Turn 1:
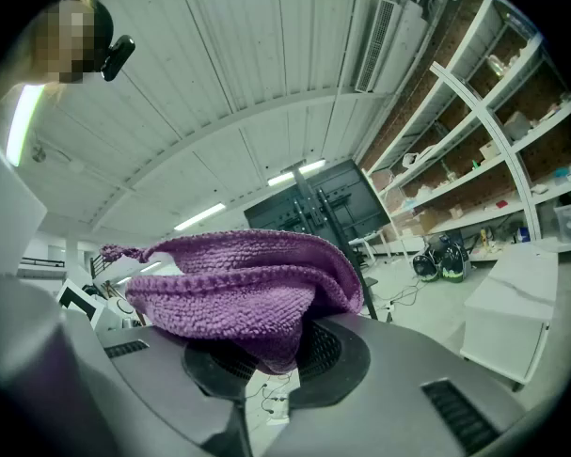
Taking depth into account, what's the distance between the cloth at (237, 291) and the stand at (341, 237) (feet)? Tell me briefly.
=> About 3.4 feet, straight-line.
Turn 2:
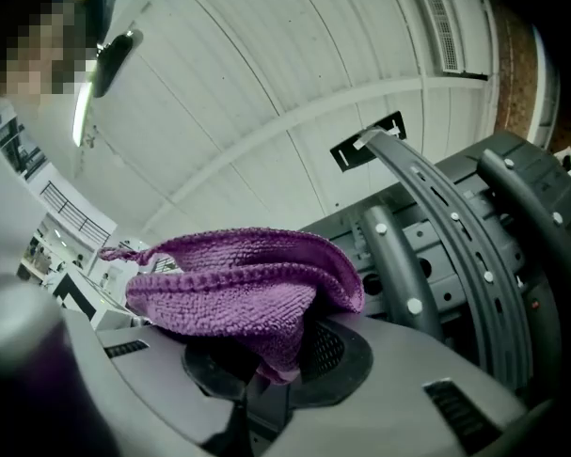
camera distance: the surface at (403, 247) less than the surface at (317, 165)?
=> Yes
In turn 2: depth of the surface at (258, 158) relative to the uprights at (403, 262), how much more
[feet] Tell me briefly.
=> 4.4 feet, approximately.
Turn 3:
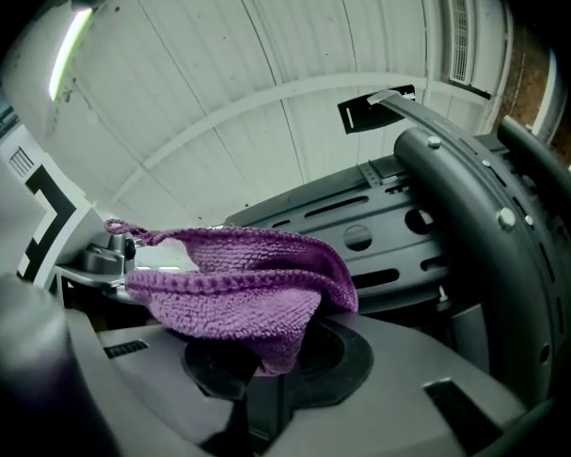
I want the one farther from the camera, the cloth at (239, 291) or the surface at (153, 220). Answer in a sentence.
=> That would be the surface at (153, 220).
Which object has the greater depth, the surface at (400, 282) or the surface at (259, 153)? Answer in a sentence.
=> The surface at (259, 153) is the more distant one.
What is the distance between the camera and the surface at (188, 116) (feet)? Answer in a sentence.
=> That's 3.4 feet.
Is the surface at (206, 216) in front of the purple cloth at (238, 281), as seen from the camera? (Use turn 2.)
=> No
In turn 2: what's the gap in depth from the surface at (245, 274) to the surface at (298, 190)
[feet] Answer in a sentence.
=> That's about 5.7 feet.
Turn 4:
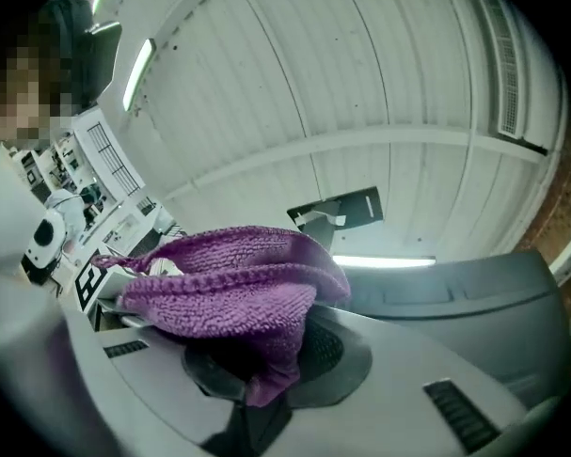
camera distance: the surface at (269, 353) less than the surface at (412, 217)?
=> Yes
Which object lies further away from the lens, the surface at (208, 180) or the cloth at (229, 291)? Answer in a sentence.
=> The surface at (208, 180), it's more distant.
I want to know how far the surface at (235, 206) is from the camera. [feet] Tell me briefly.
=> Roughly 7.2 feet.
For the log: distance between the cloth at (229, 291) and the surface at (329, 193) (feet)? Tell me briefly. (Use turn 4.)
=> Best guess: 5.2 feet.
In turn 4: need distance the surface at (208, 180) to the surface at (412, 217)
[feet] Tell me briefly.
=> About 8.5 feet.
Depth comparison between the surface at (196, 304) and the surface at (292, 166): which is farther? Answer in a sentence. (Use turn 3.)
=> It would be the surface at (292, 166).
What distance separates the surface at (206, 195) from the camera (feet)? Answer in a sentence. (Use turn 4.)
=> Its depth is about 7.3 feet.
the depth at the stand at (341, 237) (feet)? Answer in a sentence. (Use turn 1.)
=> It's 3.3 feet away.
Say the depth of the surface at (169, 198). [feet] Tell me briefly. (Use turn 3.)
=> 6.1 feet, roughly.
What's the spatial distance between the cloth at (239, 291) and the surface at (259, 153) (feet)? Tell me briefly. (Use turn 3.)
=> Roughly 5.6 feet in a straight line.
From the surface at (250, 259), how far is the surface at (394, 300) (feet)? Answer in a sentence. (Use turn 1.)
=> I'd say 7.0 feet.
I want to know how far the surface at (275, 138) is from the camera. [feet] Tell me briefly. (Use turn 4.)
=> About 4.2 feet from the camera.
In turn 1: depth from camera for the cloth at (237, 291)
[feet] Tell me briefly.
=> Estimated at 0.2 feet.
